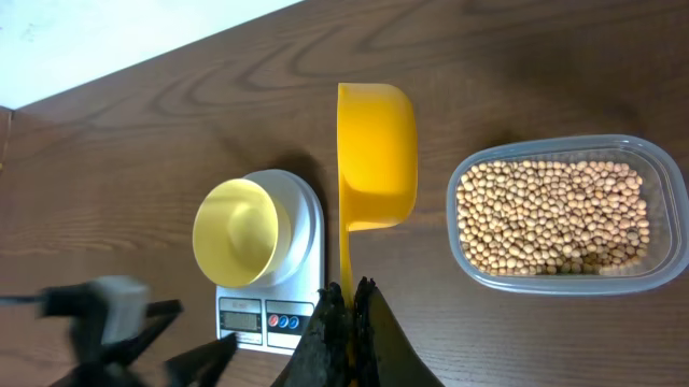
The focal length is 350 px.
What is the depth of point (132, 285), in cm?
27.8
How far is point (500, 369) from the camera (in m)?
0.327
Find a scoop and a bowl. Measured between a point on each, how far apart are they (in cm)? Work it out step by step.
Scoop: pixel (377, 128), depth ≈ 10.8 cm
Bowl: pixel (614, 148), depth ≈ 26.6 cm
Offset across the image ≈ 19.9 cm
Depth offset = 26.6 - 10.8 = 15.8 cm
Straight-line distance = √(offset across the image² + depth offset²) = √(19.9² + 15.8²) = 25.4 cm
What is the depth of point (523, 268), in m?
0.276
